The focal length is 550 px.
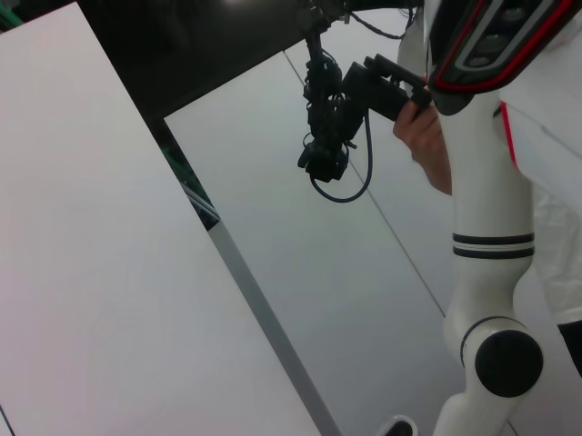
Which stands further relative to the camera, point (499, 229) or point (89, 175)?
point (89, 175)

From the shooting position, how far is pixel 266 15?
2.449m

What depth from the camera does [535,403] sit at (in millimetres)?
1117

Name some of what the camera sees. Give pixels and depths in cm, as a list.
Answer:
- table [90, 253]: 81.6 cm

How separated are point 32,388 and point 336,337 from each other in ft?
1.842

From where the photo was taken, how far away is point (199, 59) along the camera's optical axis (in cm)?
238.5

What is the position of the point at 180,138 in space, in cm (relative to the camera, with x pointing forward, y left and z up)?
(119.9, 22.6, 17.7)

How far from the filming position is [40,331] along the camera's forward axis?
0.793 metres

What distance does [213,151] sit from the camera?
3.908 ft

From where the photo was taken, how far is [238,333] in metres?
0.813

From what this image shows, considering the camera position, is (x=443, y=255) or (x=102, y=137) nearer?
(x=102, y=137)

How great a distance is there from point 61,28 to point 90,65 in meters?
0.077

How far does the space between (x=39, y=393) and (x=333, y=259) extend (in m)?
0.595

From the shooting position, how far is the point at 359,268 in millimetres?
1141

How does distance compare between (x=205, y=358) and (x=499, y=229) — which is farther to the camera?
(x=205, y=358)

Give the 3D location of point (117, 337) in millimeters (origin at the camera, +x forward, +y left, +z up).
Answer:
(800, 240, -169)

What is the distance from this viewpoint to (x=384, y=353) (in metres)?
1.107

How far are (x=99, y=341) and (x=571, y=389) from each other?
915mm
